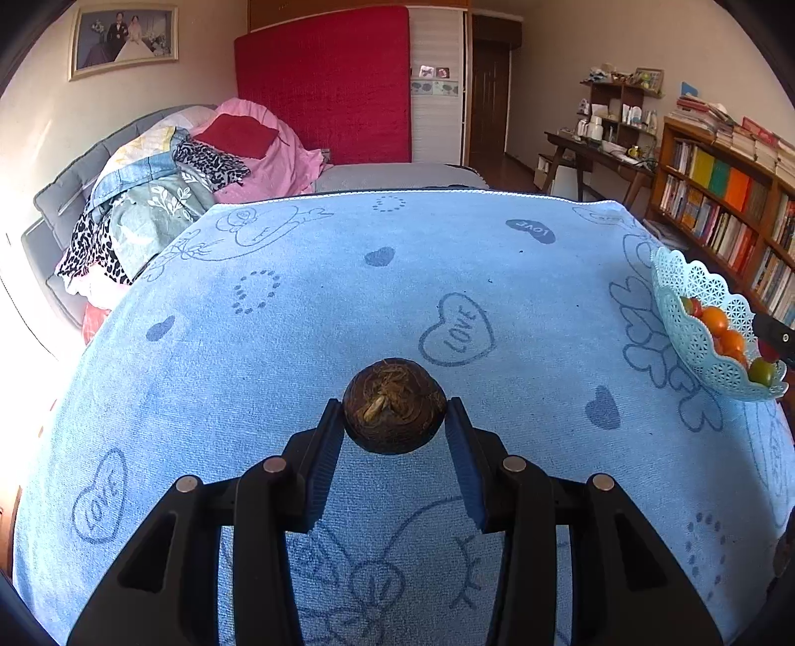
Weighing the dark wrinkled fruit located at (393,404) against the light blue cloth located at (255,319) for camera distance, the nearer is the dark wrinkled fruit.
The dark wrinkled fruit located at (393,404) is roughly 40 mm across.
